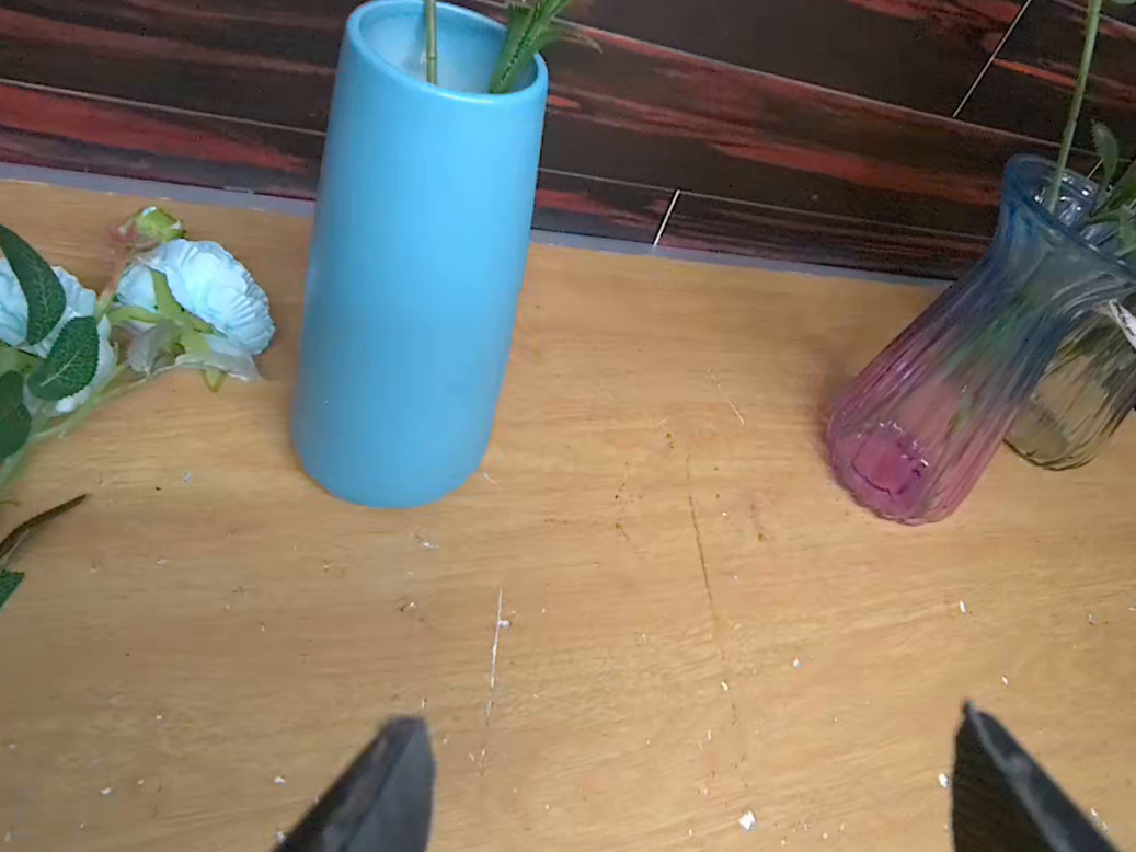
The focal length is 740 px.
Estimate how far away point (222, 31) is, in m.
0.42
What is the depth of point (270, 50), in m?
0.44
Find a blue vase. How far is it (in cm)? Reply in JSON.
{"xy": [434, 152], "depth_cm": 26.1}
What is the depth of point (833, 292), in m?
0.66
